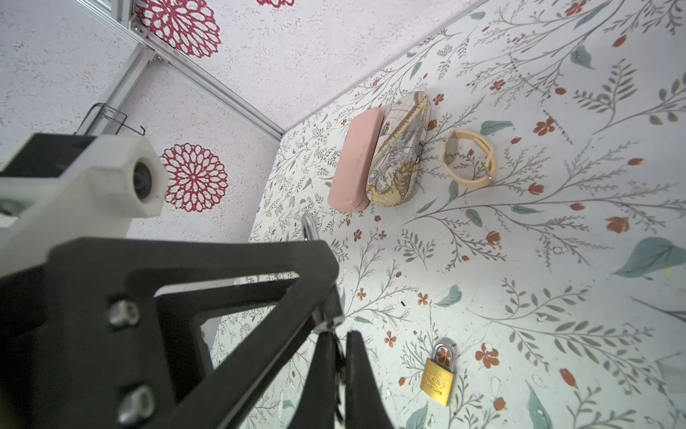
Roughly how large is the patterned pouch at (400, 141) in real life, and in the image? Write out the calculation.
Physical span: about 15.7 cm
Edges: (384, 206), (414, 92)
Span in pixels = sqrt((414 - 384)^2 + (206 - 92)^2) = 118 px
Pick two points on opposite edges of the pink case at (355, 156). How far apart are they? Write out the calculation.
Physical span: about 16.4 cm
Edges: (346, 211), (364, 112)
Span in pixels = sqrt((364 - 346)^2 + (211 - 112)^2) = 101 px
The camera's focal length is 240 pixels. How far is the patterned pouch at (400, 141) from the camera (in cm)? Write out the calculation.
Distance = focal length * physical span / span in pixels = 240 * 15.7 / 118 = 31.9 cm
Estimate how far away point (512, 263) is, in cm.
20.6
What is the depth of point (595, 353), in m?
0.156
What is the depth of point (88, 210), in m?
0.102
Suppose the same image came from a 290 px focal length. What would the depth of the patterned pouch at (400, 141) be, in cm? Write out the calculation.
Distance = focal length * physical span / span in pixels = 290 * 15.7 / 118 = 38.6 cm
